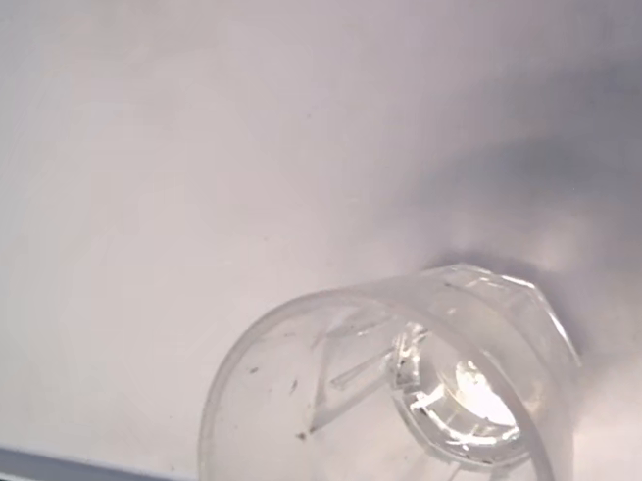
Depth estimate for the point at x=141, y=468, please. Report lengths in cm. It's 30.3 cm away.
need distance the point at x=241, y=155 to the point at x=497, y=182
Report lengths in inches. approx 4.0 in
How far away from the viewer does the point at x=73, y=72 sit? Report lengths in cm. It's 29.7 cm away.
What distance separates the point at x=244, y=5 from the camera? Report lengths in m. The point at x=244, y=5 sits about 0.250 m away.
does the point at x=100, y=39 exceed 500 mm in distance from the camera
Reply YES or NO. NO
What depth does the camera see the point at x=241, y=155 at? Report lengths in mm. Roughly 258 mm.
